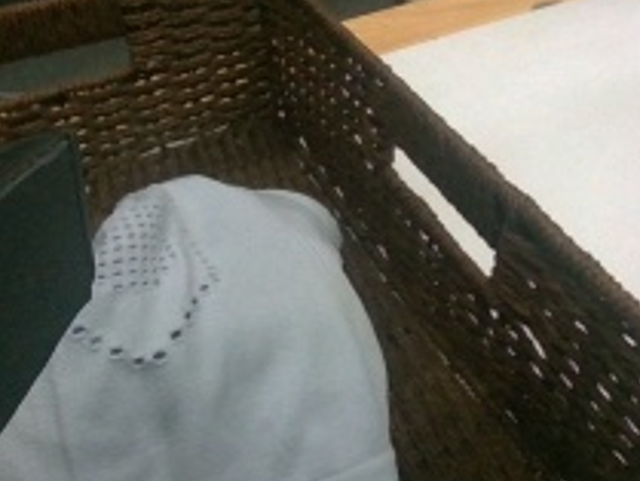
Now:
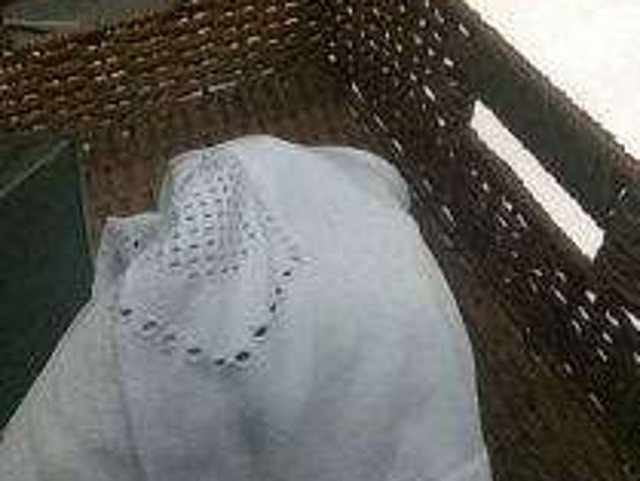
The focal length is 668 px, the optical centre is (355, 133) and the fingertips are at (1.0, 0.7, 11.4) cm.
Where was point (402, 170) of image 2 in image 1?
[341, 212]
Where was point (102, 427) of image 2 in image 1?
[36, 420]
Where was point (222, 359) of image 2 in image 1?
[140, 358]
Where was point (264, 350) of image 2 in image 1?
[179, 351]
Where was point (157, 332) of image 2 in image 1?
[85, 335]
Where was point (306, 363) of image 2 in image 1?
[218, 363]
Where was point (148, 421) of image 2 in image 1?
[76, 413]
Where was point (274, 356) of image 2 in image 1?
[187, 356]
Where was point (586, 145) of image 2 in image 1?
[473, 175]
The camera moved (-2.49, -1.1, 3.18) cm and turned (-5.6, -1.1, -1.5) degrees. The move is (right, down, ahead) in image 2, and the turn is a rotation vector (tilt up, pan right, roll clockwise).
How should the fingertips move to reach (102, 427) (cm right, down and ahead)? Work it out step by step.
In image 1: (36, 420)
Lens distortion: small
With the camera's turn undone = (36, 420) rotated by (5.6, 1.1, 1.5) degrees = (56, 336)
Parallax in y = 336 - 427 = -91 px
Pixels from centre = 336 - 133 = 203 px
Depth = (focal length * move down - pixels from centre * move ahead) / parallax = (668 * (-1.1) - 203 * 3.18) / (-91) = (-734.8 - 645.54) / (-91) = -1380.34 / (-91) = 15.2 cm
Right of the camera = (x - centre x) * depth / focal length = (102 - 355) * 15.2 / 668 = -5.8 cm
Down from the camera = (y - centre y) * depth / focal length = (427 - 133) * 15.2 / 668 = 6.7 cm
Offset = (right, down, depth) - fingertips = (-5.8, 6.7, 15.2) - (1.0, 0.7, 11.4) = (-6.8, 6.0, 3.8) cm
Would the fingertips close on that exact spot? no
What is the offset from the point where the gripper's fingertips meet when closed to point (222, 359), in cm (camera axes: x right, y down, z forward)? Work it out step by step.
In image 1: (140, 358)
Lens distortion: small
With the camera's turn undone = (140, 358) rotated by (5.6, 1.1, 1.5) degrees = (155, 281)
Parallax in y = 281 - 359 = -78 px
Pixels from centre = 281 - 133 = 148 px
Depth = (focal length * move down - pixels from centre * move ahead) / parallax = (668 * (-1.1) - 148 * 3.18) / (-78) = (-734.8 - 470.64) / (-78) = -1205.44 / (-78) = 15.5 cm
Right of the camera = (x - centre x) * depth / focal length = (222 - 355) * 15.5 / 668 = -3.1 cm
Down from the camera = (y - centre y) * depth / focal length = (359 - 133) * 15.5 / 668 = 5.2 cm
Offset = (right, down, depth) - fingertips = (-3.1, 5.2, 15.5) - (1.0, 0.7, 11.4) = (-4.1, 4.5, 4.1) cm
Would the fingertips close on that exact spot? no
